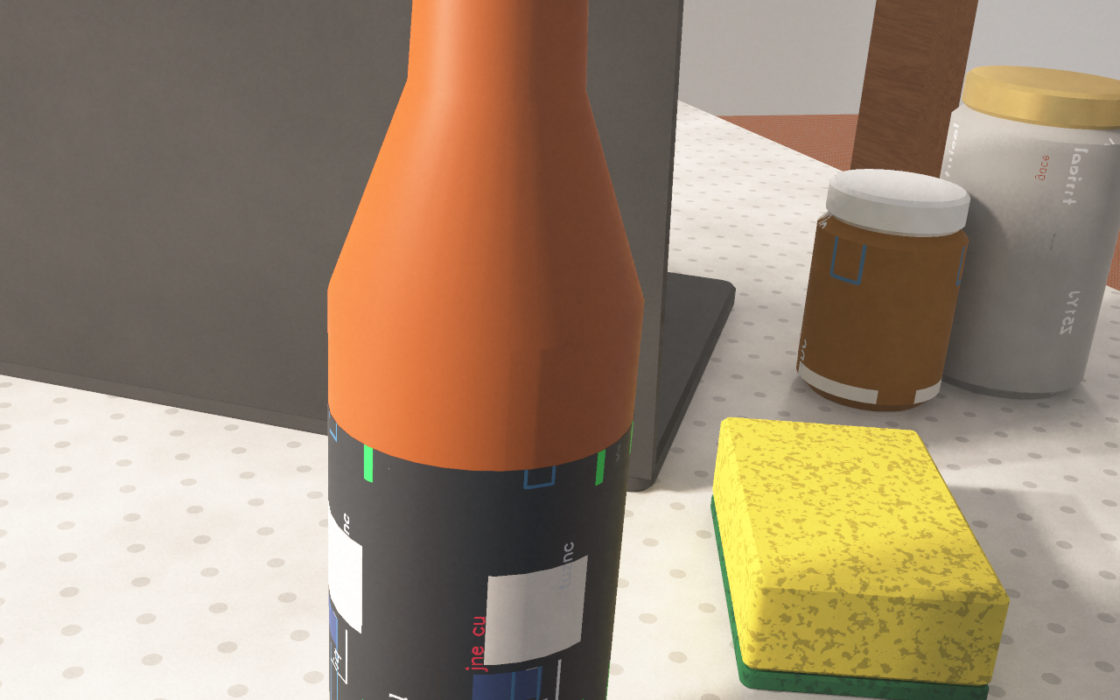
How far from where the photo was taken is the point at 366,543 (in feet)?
0.752

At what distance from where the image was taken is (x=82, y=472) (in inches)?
17.38

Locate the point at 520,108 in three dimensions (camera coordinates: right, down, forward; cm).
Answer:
(-0.7, -4.0, 20.7)

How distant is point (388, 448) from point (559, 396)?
0.105ft

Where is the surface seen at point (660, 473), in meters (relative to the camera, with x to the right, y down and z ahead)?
(0.038, 0.047, 0.470)

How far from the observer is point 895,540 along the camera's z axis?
1.185 ft

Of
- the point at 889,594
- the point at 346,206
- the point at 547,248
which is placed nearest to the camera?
the point at 547,248

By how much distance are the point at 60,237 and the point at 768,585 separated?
0.965ft

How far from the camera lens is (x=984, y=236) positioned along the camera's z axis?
53.9 cm

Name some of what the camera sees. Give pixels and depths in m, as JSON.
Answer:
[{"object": "jar", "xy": [883, 289], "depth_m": 0.513}]

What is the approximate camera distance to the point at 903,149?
2.442 m

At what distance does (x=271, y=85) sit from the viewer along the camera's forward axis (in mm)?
399

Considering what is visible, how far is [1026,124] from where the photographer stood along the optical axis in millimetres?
520

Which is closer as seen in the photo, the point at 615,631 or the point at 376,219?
the point at 376,219

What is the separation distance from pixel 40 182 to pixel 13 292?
0.191ft

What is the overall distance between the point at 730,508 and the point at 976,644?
0.087 metres

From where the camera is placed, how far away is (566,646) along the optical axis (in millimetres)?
237

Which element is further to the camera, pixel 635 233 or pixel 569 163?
pixel 635 233
